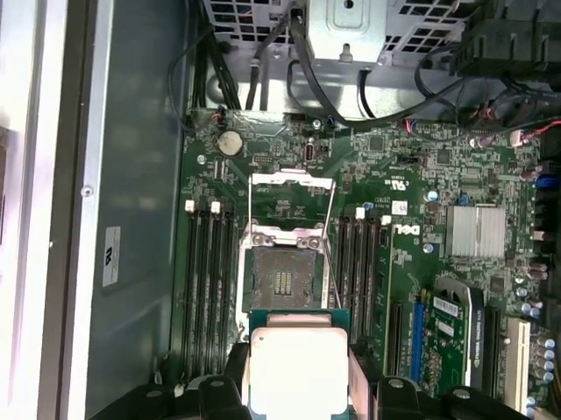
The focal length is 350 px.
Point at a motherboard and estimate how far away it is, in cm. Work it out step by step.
Position in the image: (404, 229)
Endpoints: (176, 239), (542, 269)
Size in the image = √((542 - 176)² + (269 - 239)²) = 367 px
True size ≈ 30.5 cm
Depth = focal length × true size / size in the image = 350 × 30.5 / 367 = 29.1 cm
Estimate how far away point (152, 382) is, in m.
0.266
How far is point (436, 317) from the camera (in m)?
0.259
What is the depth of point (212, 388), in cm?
10.7
